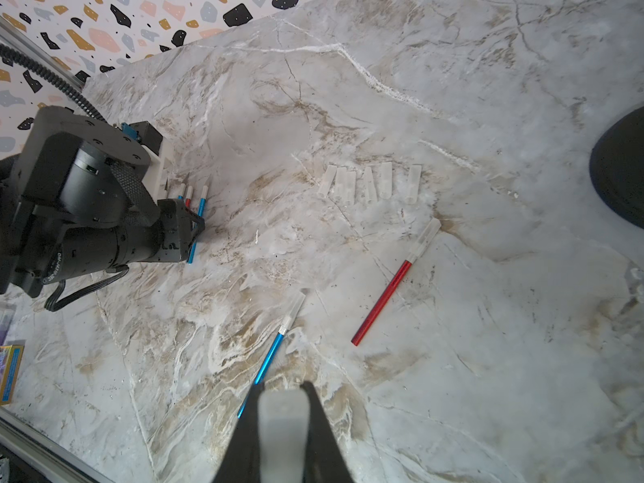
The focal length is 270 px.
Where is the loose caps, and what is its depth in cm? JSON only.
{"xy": [386, 179], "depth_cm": 30.4}
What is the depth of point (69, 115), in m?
0.191
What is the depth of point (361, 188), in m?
0.321
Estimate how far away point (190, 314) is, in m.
0.367
